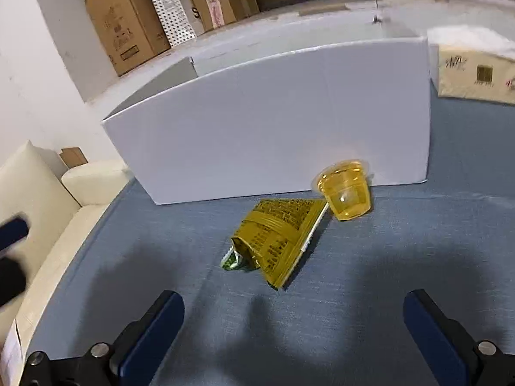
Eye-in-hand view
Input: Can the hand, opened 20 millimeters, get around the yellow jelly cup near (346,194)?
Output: No.
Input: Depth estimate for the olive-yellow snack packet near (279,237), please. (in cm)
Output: 17.0 centimeters.
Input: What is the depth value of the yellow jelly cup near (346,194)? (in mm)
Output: 185 millimeters.
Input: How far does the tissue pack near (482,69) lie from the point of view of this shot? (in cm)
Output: 23.5 centimeters.
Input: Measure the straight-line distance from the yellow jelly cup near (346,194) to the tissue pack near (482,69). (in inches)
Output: 10.8 inches.
